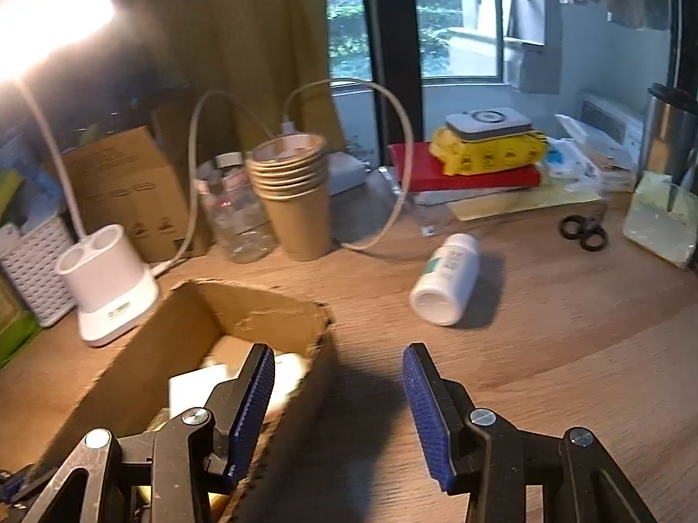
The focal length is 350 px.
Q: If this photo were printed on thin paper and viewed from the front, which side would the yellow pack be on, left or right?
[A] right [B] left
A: A
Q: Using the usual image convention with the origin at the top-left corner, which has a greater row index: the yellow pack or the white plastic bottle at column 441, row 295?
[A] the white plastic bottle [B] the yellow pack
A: A
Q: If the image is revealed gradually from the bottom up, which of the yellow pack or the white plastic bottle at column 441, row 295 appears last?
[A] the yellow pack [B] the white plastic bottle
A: A
